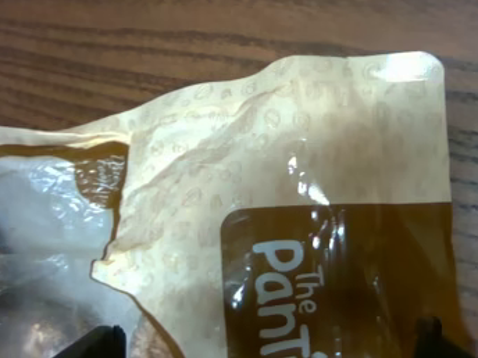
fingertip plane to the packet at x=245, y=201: 3.9 centimetres
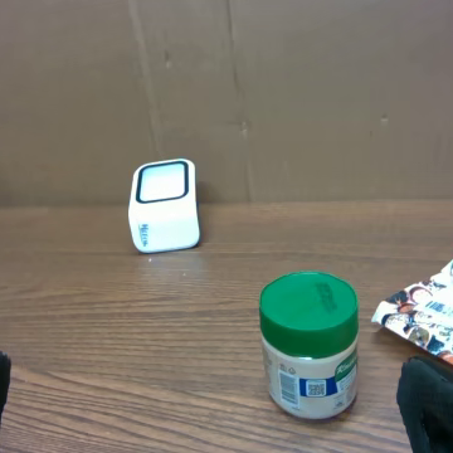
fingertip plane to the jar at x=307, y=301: 15.6 centimetres
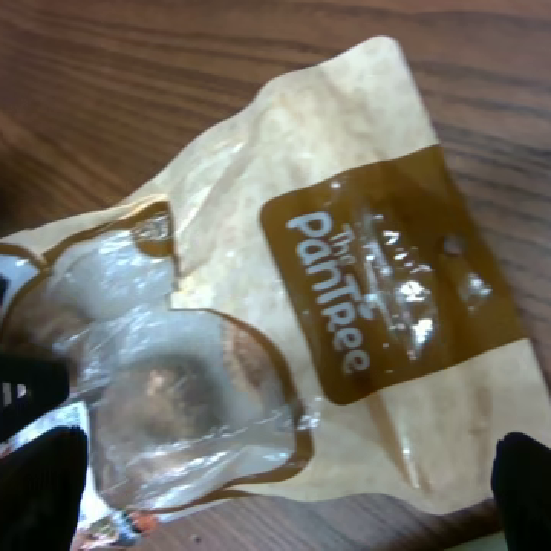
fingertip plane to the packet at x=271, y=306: 8.2 centimetres
